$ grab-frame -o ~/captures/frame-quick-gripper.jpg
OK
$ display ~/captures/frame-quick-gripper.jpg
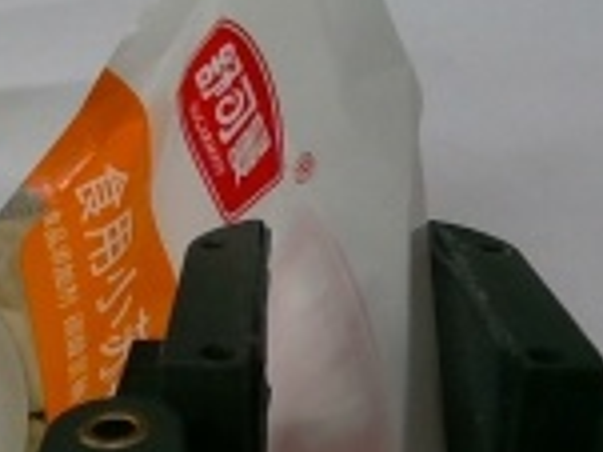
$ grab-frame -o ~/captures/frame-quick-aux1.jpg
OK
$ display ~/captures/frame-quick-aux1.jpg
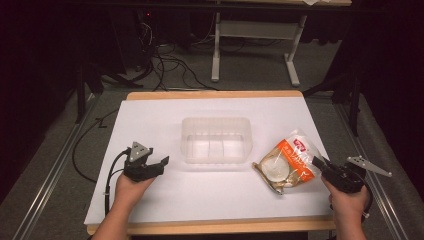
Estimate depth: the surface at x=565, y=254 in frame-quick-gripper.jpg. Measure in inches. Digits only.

8.8

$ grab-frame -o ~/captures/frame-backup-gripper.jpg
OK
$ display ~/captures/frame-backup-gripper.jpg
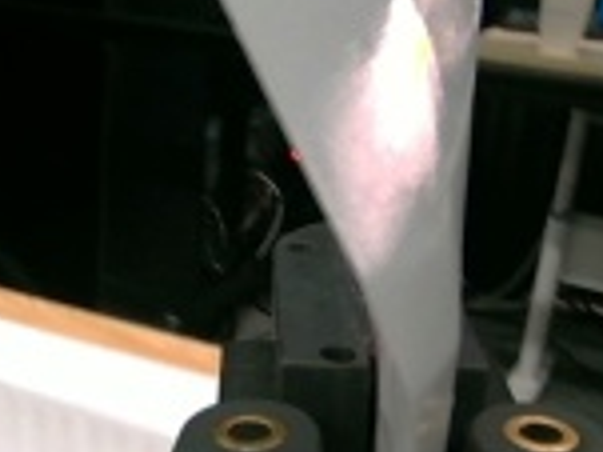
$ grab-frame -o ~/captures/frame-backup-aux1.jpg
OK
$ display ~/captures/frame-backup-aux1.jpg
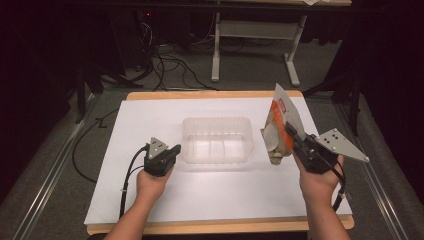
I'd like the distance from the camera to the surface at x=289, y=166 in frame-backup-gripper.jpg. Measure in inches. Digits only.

83.2

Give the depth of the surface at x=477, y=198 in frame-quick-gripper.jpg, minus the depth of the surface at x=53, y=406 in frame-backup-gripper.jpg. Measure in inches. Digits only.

-4.6

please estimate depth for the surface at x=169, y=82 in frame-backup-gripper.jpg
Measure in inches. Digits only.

66.3

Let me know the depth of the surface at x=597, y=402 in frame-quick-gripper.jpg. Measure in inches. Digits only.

2.9

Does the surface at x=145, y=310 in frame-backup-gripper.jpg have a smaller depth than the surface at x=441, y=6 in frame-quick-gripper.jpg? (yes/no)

no

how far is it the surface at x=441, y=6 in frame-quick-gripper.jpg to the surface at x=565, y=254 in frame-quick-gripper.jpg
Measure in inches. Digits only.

5.5

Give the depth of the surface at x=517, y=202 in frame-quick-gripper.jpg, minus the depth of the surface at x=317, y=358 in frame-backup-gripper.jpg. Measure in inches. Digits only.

6.4

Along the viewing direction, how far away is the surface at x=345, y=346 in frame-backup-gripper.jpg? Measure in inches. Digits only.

3.3

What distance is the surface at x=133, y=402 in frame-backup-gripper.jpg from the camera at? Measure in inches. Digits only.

20.6

